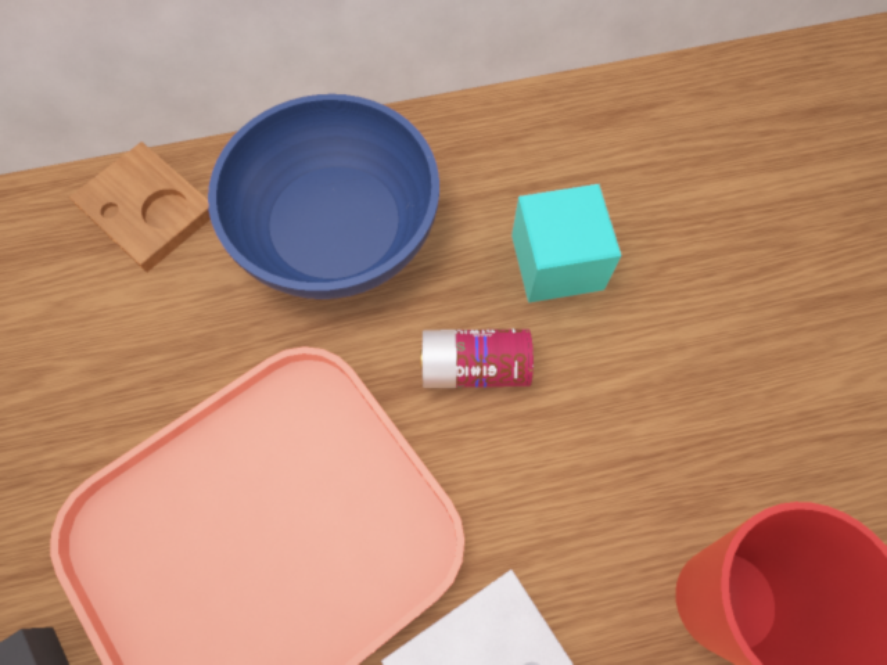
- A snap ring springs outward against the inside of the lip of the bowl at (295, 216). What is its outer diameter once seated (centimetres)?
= 13
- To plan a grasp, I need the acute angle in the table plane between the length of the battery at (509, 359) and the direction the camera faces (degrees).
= 89
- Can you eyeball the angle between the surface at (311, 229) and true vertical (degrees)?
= 90
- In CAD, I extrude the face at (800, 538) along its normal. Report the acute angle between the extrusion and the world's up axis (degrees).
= 83
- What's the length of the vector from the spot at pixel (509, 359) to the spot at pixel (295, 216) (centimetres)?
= 17
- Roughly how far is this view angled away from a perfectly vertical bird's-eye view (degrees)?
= 22
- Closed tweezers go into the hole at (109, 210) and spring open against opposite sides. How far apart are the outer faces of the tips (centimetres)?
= 1
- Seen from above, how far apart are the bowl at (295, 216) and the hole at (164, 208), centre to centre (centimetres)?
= 11
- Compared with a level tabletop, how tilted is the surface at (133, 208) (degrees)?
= 1
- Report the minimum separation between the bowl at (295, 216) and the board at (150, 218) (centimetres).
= 2
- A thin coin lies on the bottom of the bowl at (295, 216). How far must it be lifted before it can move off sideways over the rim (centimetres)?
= 4
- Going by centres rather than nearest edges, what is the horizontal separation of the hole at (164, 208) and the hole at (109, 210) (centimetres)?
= 3
